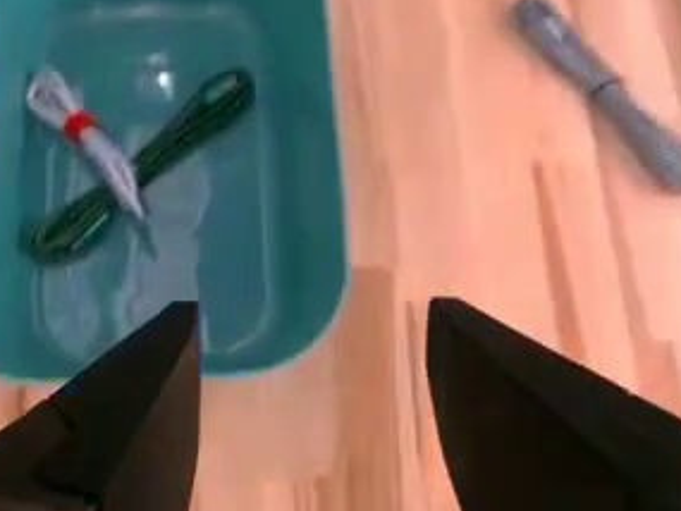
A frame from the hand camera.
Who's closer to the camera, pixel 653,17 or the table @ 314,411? The table @ 314,411.
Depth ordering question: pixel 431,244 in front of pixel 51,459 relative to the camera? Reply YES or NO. NO.
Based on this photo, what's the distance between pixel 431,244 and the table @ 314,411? 12.5 cm.
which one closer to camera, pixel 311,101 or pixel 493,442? Pixel 493,442.
